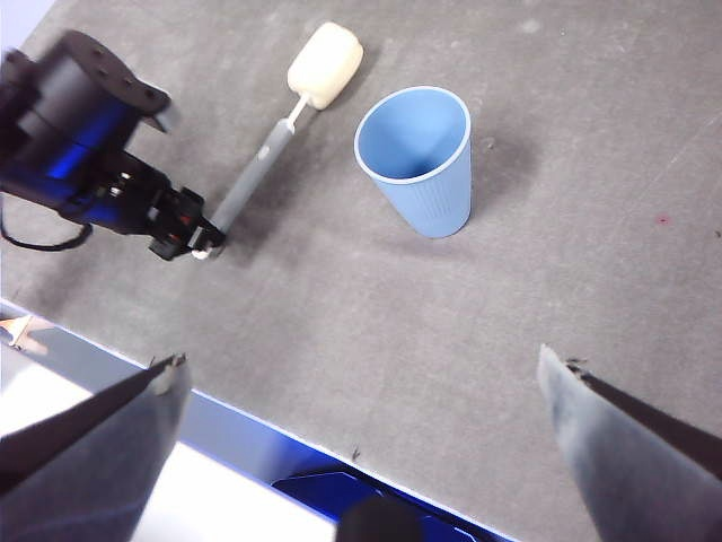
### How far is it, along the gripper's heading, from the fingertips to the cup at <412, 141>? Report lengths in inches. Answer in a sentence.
Depth-wise, along the approach, the cup at <412, 141> lies in front of the fingers by 12.2 in.

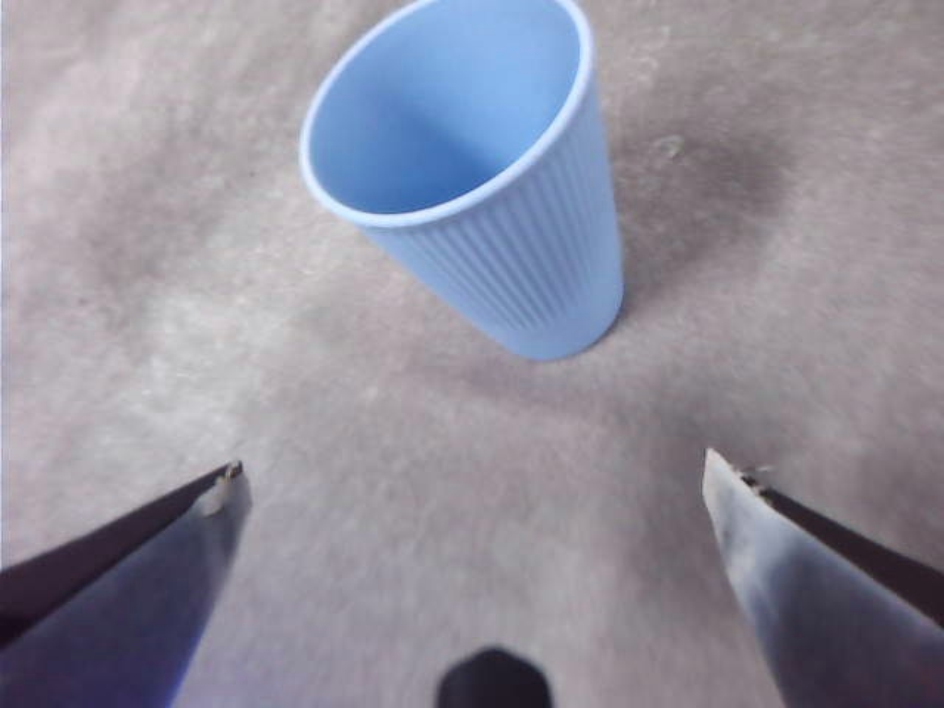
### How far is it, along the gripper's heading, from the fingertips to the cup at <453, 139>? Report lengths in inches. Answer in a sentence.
Depth-wise, along the approach, the cup at <453, 139> lies in front of the fingers by 5.0 in.

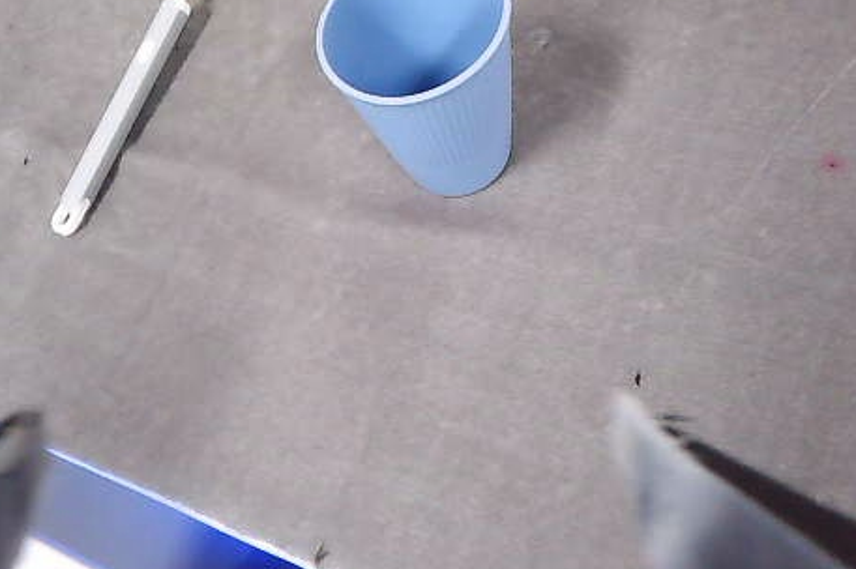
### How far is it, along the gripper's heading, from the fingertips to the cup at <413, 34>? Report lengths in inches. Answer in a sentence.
Depth-wise, along the approach, the cup at <413, 34> lies in front of the fingers by 12.2 in.

